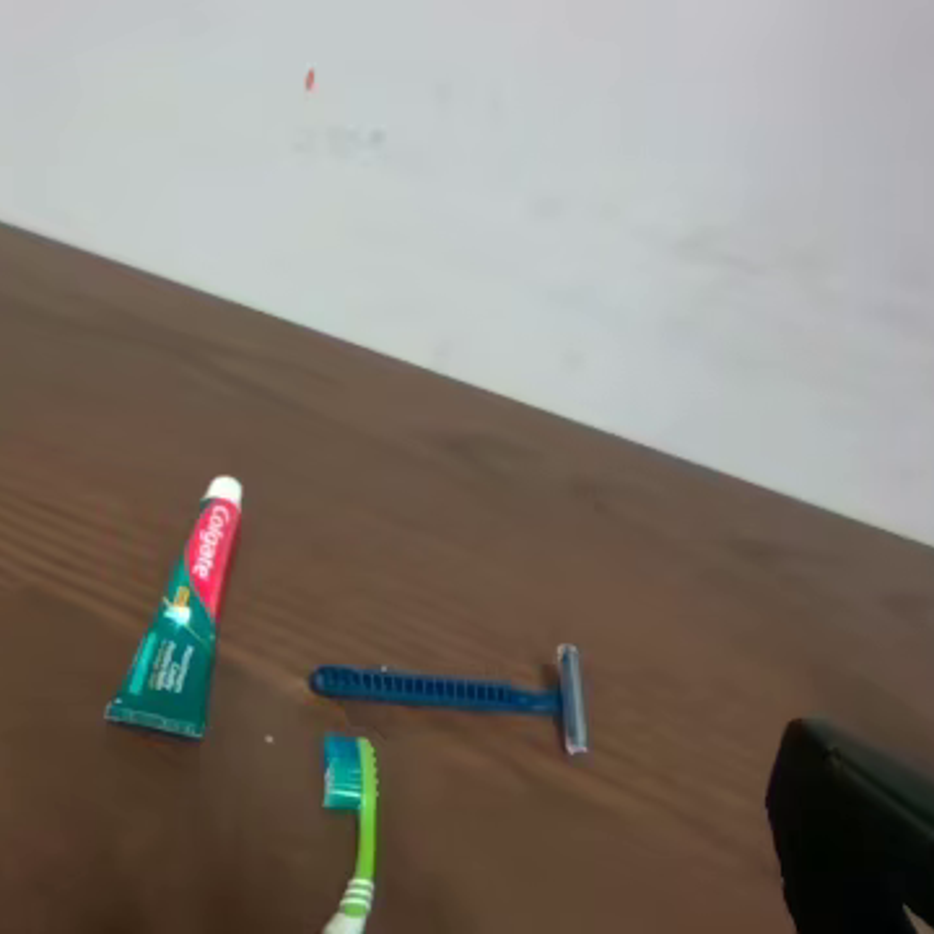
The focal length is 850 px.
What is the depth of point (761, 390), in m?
0.575
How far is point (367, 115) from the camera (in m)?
0.555
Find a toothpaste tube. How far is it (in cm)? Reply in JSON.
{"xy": [156, 701], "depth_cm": 29.6}
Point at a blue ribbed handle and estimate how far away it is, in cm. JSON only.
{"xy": [341, 683], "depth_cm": 33.1}
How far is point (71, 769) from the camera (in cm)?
27.6
